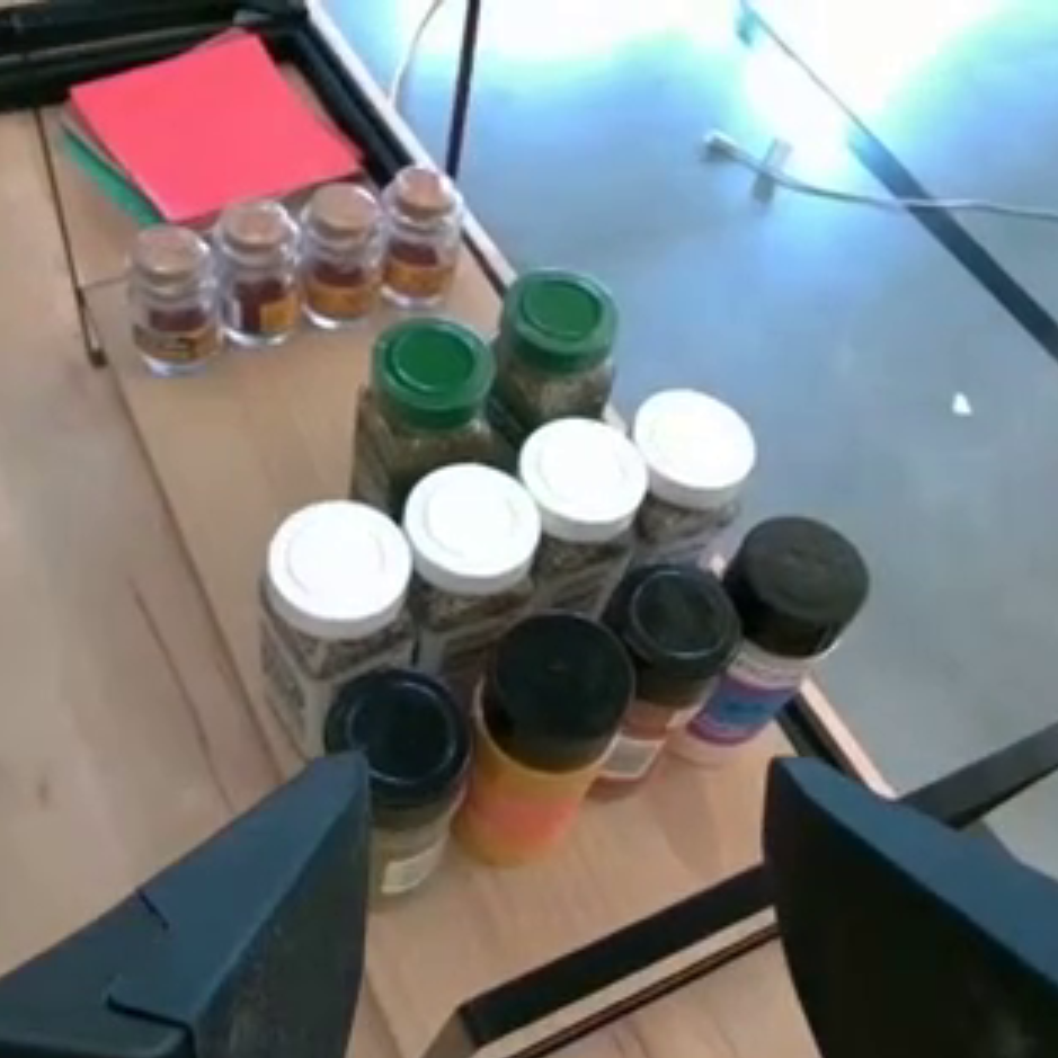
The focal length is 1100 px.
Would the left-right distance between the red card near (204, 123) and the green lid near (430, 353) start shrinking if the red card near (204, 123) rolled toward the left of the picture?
No.
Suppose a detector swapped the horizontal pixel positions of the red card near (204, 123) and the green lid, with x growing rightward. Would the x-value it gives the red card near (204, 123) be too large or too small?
Too large.
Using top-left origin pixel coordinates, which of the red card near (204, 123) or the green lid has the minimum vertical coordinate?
The red card.
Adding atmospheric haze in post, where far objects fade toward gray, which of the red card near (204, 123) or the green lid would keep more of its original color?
The green lid.
